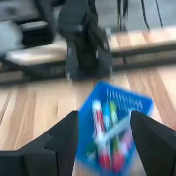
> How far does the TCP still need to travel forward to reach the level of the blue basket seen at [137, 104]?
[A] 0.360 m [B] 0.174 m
B
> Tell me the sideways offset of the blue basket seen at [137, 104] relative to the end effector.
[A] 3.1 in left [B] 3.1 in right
B
